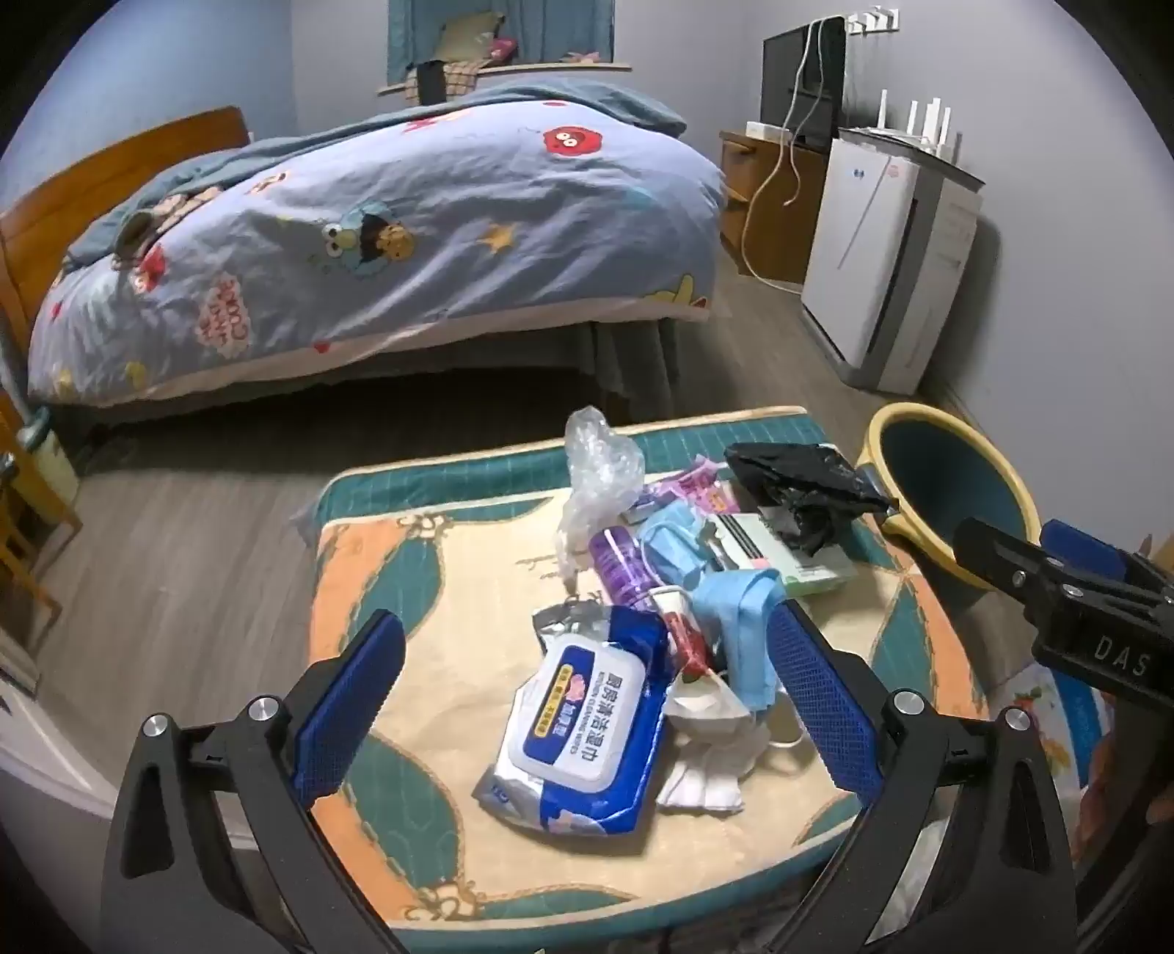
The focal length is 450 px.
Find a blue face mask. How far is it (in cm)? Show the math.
Pixel: (674, 555)
Edges: (651, 569), (705, 523)
Size in the image = √((705 − 651)² + (569 − 523)²) = 71 px
Physical size ≈ 5.1 cm
Distance from the camera = focal length × physical size / size in the image = 450 × 5.1 / 71 = 32.3 cm
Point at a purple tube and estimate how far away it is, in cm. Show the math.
Pixel: (621, 568)
Edges: (601, 581), (642, 558)
Size in the image = √((642 − 601)² + (581 − 558)²) = 47 px
Physical size ≈ 3.3 cm
Distance from the camera = focal length × physical size / size in the image = 450 × 3.3 / 47 = 31.6 cm
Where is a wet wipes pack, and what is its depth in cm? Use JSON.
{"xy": [585, 730], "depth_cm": 22.4}
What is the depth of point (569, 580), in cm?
33.2
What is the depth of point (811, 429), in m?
0.445
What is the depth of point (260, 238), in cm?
49.9
